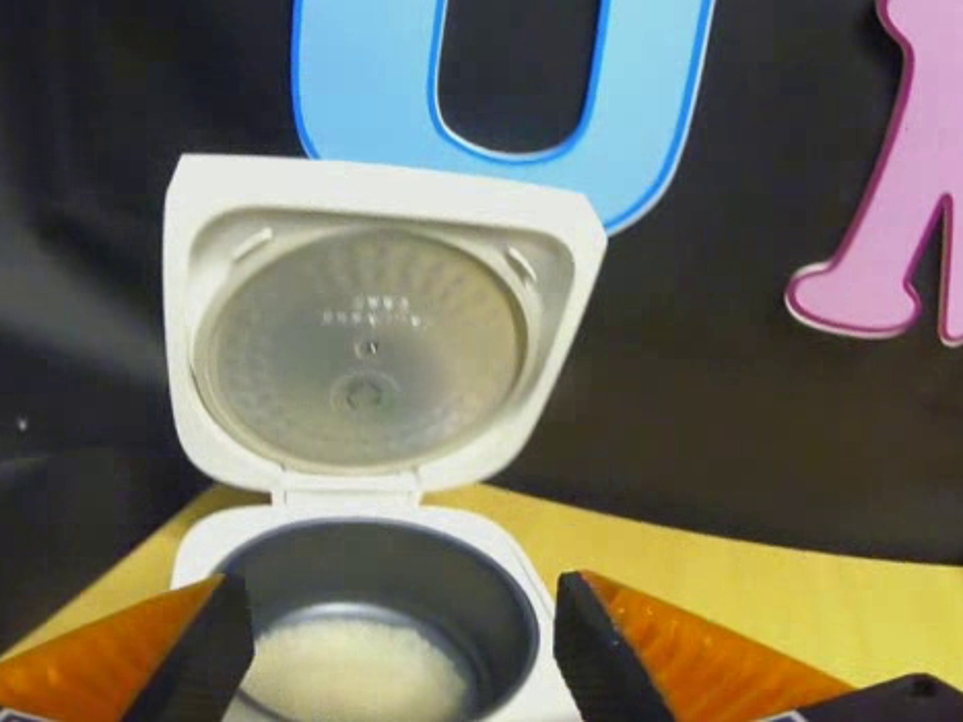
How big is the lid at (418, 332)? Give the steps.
Actual size ≈ 23.5 cm
Edges: (166, 320), (569, 340)
Size in pixels = sqrt((569 - 166)^2 + (340 - 320)^2) = 403 px
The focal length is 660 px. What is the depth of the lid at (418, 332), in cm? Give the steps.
Depth = focal length * actual size / size in pixels = 660 * 23.5 / 403 = 38.5 cm
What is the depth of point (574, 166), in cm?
43.6
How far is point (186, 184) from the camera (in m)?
0.298
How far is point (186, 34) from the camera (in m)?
0.465
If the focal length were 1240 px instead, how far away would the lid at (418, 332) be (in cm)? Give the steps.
Depth = focal length * actual size / size in pixels = 1240 * 23.5 / 403 = 72.3 cm
